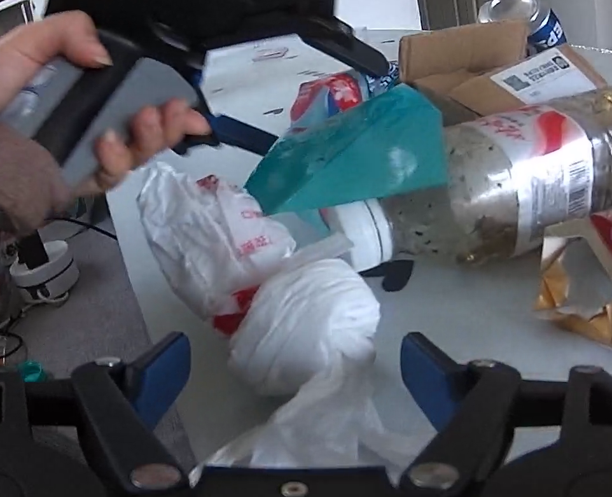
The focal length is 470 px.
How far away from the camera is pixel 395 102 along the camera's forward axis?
0.19 meters

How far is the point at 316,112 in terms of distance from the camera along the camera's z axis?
9.14 inches

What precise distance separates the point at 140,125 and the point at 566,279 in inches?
7.98

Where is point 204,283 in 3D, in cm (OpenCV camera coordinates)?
(-3.2, 1.1, 14.9)

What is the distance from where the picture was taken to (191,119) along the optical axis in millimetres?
241

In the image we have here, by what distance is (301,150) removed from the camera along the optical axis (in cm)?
21.0

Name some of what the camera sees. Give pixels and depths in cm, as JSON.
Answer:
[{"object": "large plastic bottle", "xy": [542, 176], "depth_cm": 17.9}, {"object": "teal scrap", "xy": [350, 158], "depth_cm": 18.8}, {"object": "knotted white plastic bag", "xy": [301, 329], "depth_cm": 12.3}]

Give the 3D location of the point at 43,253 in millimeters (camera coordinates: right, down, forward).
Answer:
(-442, 13, 713)

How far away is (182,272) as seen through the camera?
15.4cm

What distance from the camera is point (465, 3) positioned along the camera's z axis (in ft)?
8.12

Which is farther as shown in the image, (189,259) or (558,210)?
(558,210)

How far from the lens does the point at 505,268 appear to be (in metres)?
0.21

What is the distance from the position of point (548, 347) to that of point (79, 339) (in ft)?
2.06

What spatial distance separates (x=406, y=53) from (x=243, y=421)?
0.857 feet

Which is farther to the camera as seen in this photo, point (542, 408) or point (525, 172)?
point (525, 172)

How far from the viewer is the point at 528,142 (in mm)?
184

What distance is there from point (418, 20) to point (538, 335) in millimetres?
1520

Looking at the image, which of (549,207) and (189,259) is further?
(549,207)
